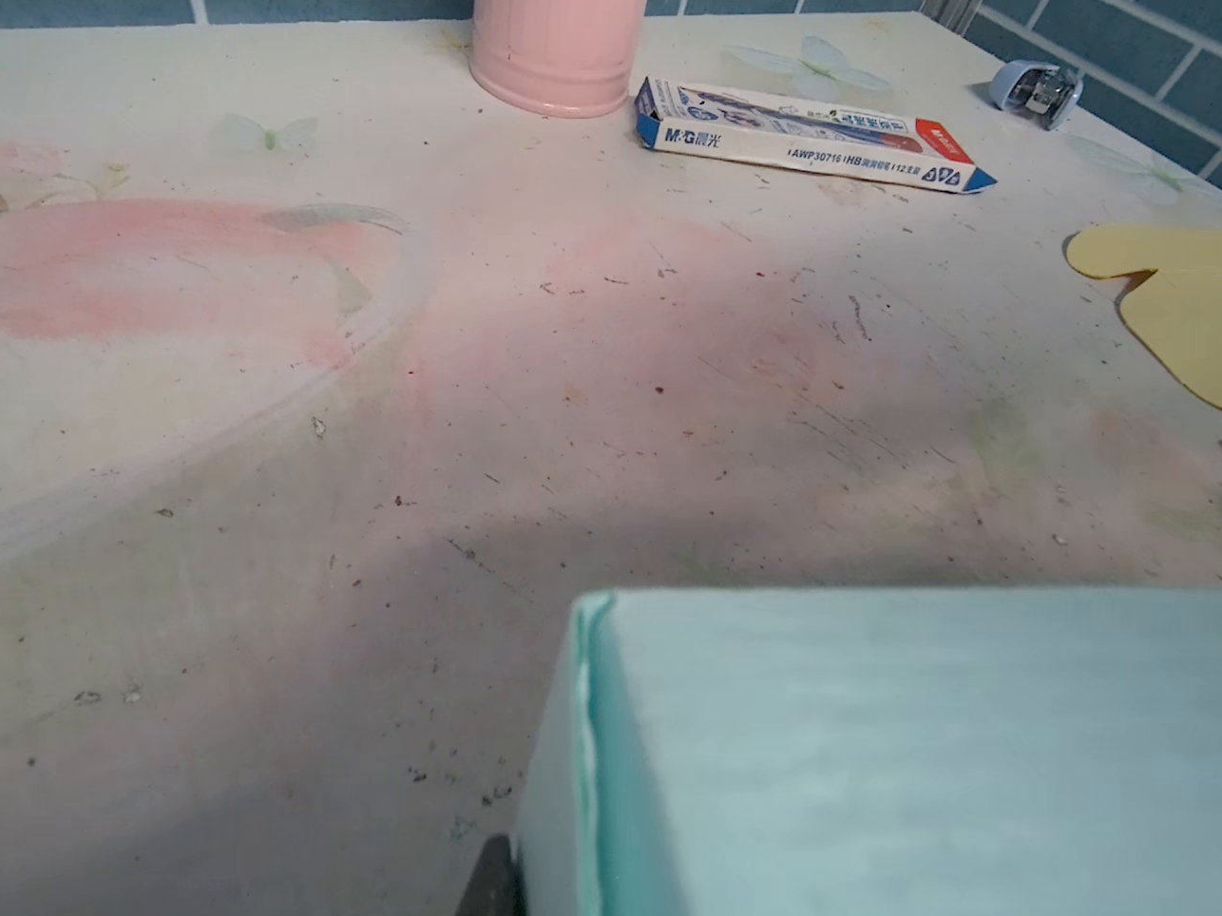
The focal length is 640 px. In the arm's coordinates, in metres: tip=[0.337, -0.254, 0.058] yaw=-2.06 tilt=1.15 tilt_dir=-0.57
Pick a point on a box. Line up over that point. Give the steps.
Box: at (721, 123)
Spot straight below the gripper: (543, 865)
Error right in the picture ≈ 0.102 m
Error up in the picture ≈ 0.334 m
Picture right, in the arm's axes = (cos(yaw), sin(yaw)) = (cos(-2.06), sin(-2.06)) = (-0.470, -0.883)
Picture up, in the arm's axes = (-sin(yaw), cos(yaw)) = (0.883, -0.470)
Move = error right × picture right + error up × picture up = 0.102 × (-0.470, -0.883) + 0.334 × (0.883, -0.470) = (0.247, -0.247) m
New position = tip + move = (0.337, -0.254) + (0.247, -0.247) = (0.584, -0.501) m
Distance to move = √(0.247² + (-0.247)²) = 0.349 m
Lined up before moving (within 0.02 m)? 0.349 ≥ 0.02, so no
